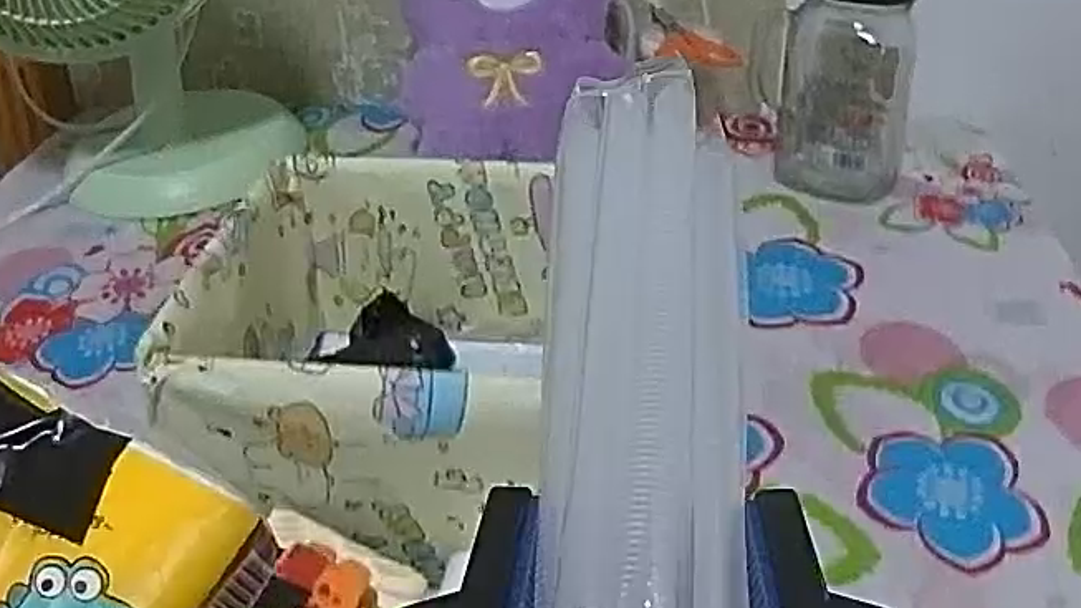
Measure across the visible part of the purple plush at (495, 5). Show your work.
Actual span ~ 13.0 cm
Opposite edges: (403, 6), (608, 4)
Apparent span = sqrt((608 - 403)**2 + (6 - 4)**2) = 205 px
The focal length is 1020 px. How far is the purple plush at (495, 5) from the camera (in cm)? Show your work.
Distance = focal length * actual span / apparent span = 1020 * 13.0 / 205 = 64.7 cm
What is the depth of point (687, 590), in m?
0.103
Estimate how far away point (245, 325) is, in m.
0.379
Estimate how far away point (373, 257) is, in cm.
44.3
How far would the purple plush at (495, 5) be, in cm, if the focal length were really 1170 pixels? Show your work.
Distance = focal length * actual span / apparent span = 1170 * 13.0 / 205 = 74.2 cm
